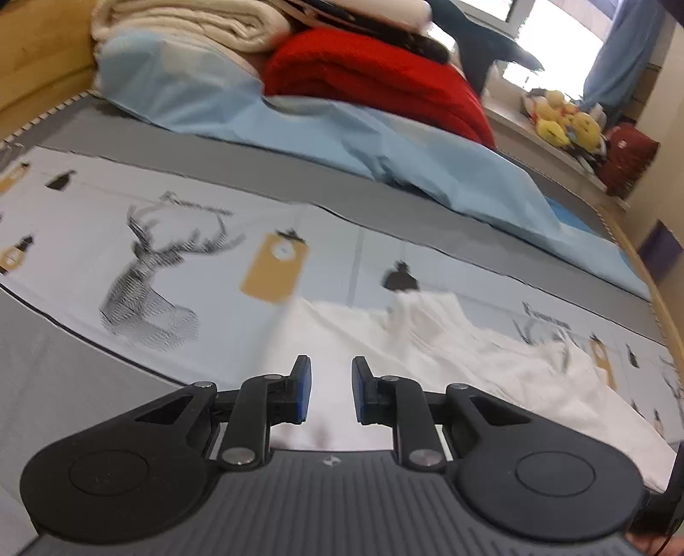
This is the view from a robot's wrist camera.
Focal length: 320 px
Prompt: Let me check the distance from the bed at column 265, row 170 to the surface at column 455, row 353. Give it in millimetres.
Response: Approximately 432 millimetres

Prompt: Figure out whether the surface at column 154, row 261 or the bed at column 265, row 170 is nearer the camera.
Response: The surface at column 154, row 261

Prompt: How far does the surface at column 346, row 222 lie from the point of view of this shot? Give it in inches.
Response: Approximately 19.3 inches

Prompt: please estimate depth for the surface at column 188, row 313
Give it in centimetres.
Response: Approximately 31.7 centimetres

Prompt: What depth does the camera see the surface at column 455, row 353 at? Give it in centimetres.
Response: Approximately 37.4 centimetres

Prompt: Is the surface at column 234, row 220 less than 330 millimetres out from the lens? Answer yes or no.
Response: No

